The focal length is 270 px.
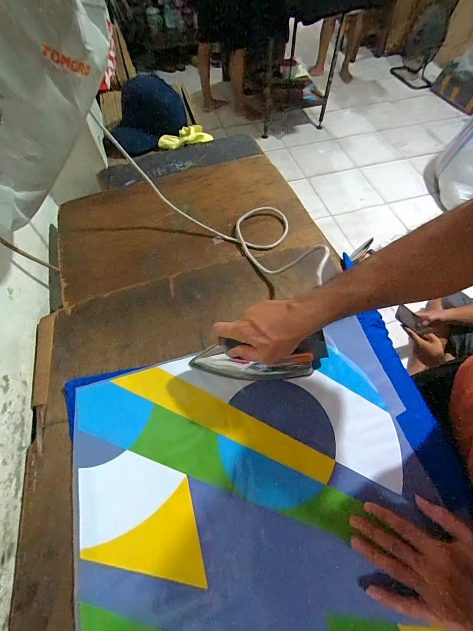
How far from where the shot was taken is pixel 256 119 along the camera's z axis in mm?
2264

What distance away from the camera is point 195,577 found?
355 mm

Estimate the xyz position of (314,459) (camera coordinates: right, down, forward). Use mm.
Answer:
(117, 217, 414)

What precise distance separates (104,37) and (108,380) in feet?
1.546

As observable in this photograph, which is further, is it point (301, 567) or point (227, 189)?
point (227, 189)

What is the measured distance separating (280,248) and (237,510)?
19.11 inches

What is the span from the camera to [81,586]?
1.136 ft

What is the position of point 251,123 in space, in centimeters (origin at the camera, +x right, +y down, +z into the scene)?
(12.9, -161.5, 231.2)

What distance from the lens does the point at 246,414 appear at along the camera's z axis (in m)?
0.446

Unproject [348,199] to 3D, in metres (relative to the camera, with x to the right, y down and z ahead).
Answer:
(0.763, -0.792, 1.873)

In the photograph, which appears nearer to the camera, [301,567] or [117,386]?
[301,567]

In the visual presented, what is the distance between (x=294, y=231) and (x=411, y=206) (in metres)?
1.696

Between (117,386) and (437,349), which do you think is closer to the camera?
(117,386)

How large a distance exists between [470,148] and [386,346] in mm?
1896

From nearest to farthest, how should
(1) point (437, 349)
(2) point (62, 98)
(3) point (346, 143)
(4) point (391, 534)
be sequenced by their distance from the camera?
(2) point (62, 98) → (4) point (391, 534) → (1) point (437, 349) → (3) point (346, 143)

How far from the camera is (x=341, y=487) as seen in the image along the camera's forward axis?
1.293 feet

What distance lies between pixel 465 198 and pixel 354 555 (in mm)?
2205

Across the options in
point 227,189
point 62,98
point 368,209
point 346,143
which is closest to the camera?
point 62,98

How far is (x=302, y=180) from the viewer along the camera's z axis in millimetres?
2001

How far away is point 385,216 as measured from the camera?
1.846 m

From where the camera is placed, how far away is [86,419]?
17.43 inches

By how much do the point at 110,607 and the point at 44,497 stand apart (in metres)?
0.172

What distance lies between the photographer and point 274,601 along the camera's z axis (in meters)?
0.344
